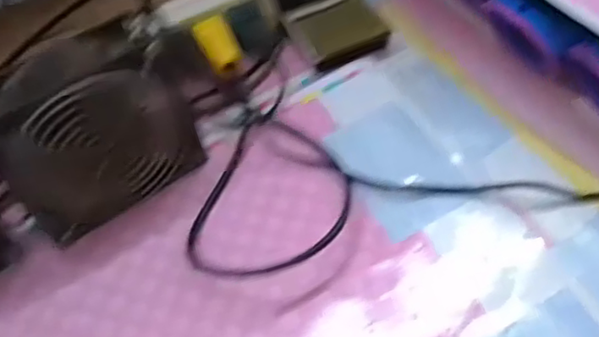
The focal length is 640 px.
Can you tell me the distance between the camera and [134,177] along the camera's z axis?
1.484 ft

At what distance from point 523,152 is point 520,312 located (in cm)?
12.5

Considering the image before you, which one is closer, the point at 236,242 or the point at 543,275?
the point at 543,275

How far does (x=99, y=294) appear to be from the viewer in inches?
16.97

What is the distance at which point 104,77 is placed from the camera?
1.326 ft

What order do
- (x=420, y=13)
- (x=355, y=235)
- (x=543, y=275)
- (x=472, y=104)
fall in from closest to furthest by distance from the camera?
(x=543, y=275), (x=355, y=235), (x=472, y=104), (x=420, y=13)

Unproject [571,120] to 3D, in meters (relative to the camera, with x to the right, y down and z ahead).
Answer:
(0.207, -0.036, 0.465)

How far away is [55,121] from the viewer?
394 millimetres

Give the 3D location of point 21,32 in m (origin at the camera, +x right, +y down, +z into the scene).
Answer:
(-0.255, -0.127, 0.623)

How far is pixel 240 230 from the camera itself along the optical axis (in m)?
0.438

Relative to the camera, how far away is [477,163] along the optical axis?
1.460 ft

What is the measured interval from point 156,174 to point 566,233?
28.0 cm

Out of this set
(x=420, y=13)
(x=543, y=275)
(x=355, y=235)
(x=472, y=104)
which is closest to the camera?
(x=543, y=275)

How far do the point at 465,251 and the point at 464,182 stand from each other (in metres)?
0.056

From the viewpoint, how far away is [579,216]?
40.0 cm

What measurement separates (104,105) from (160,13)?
0.462ft

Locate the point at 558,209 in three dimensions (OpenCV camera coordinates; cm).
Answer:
(17.0, 2.7, 40.5)

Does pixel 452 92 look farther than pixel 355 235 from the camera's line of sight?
Yes

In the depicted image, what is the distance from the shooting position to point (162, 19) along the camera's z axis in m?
0.517

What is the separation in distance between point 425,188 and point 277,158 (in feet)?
0.362

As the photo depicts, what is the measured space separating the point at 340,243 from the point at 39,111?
0.196 m

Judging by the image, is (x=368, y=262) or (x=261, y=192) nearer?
(x=368, y=262)

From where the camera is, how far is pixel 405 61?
518mm
